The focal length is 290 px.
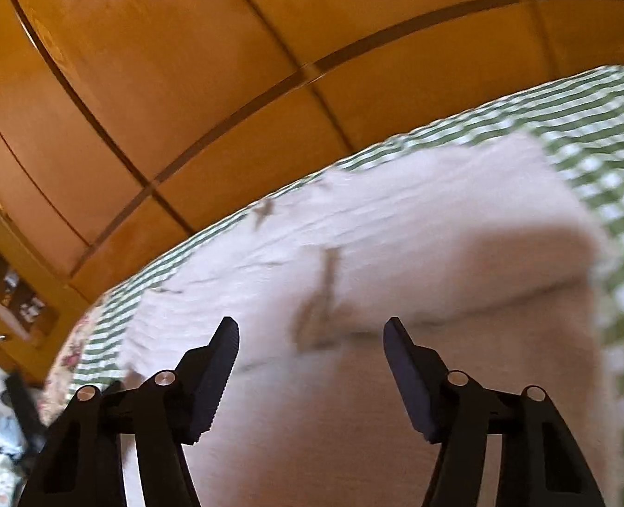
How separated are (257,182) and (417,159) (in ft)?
1.026

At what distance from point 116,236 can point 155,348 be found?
0.475m

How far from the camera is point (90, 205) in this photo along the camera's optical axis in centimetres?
56.1

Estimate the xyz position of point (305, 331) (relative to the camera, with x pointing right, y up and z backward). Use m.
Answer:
(-0.005, -0.057, -0.205)

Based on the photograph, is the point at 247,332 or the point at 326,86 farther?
the point at 326,86

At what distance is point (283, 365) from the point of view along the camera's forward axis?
0.195m

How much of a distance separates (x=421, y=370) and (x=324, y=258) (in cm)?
17.1

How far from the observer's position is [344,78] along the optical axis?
35.5 centimetres

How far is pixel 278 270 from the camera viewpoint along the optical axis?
27.2 cm

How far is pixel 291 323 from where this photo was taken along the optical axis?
0.714 ft

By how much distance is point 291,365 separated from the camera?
7.51 inches

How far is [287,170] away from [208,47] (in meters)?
0.248

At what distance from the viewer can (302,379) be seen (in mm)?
178

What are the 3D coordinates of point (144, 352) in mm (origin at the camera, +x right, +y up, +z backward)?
(-219, -130, -315)

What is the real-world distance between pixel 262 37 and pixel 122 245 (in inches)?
24.25

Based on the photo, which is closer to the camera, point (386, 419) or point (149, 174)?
point (386, 419)

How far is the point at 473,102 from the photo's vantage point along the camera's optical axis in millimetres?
344

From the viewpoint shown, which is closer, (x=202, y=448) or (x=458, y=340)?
(x=458, y=340)

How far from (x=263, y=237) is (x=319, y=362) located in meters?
0.184

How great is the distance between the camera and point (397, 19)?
0.921 feet

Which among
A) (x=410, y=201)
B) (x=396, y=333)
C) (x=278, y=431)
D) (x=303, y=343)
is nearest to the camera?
(x=396, y=333)

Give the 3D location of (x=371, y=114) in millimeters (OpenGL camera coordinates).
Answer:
(89, 209, -389)

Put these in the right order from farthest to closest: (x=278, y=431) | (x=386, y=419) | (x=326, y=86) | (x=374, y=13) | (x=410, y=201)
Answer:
1. (x=326, y=86)
2. (x=374, y=13)
3. (x=410, y=201)
4. (x=278, y=431)
5. (x=386, y=419)
